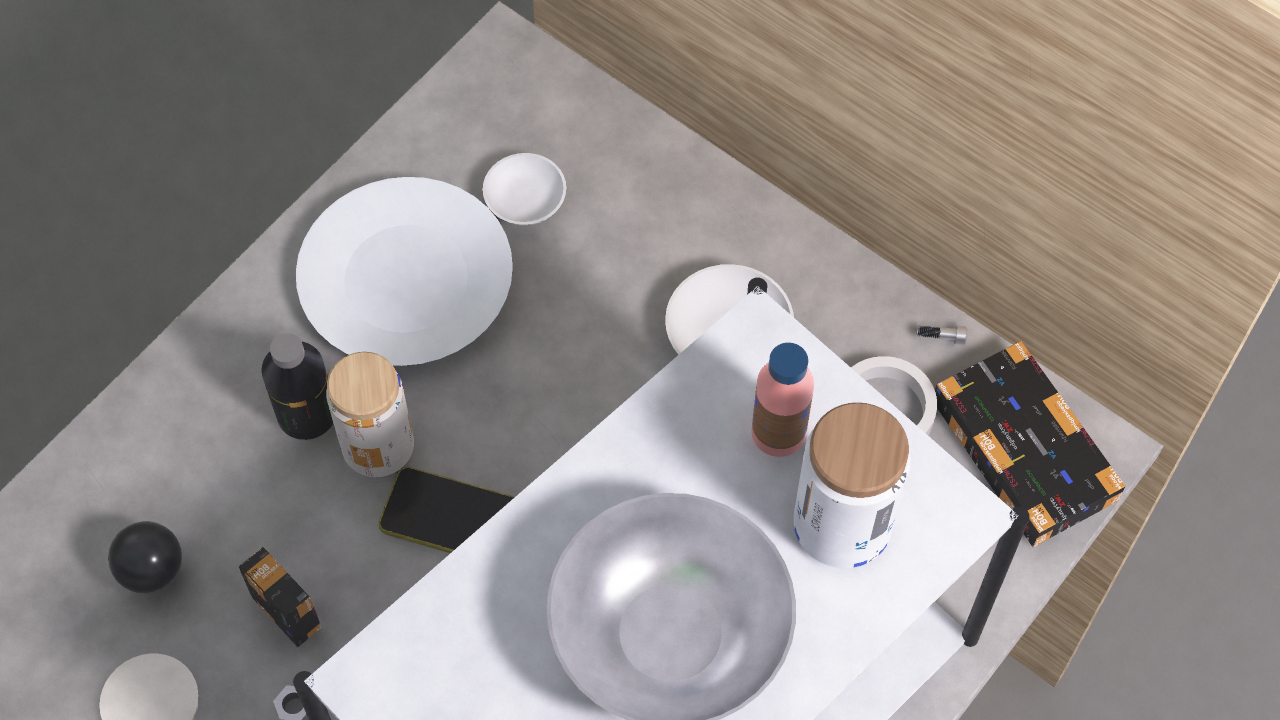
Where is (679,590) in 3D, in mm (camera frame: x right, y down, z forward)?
(31, 182, 1705)

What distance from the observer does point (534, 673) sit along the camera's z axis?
1.68 m

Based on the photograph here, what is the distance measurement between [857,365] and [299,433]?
543 millimetres

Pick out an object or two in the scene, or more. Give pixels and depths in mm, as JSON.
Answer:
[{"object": "bottle", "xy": [783, 401], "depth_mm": 1677}, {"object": "jar", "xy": [370, 414], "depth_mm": 1949}]

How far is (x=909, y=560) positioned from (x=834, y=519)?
0.12 metres

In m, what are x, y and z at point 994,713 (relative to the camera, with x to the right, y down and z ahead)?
(0.470, 0.468, 2.863)

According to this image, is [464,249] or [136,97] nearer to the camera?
[464,249]

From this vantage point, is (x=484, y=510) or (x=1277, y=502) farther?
(x=1277, y=502)

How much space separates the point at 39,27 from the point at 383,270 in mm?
1437

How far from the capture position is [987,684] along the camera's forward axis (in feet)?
9.45

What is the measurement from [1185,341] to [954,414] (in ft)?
0.75

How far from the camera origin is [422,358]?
6.905ft

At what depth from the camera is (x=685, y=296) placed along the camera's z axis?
7.015ft

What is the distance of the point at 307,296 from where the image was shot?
213.7 centimetres

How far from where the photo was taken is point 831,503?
161.0 cm

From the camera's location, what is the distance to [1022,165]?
2.02m

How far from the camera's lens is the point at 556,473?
1.75 metres

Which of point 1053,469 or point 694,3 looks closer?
point 1053,469
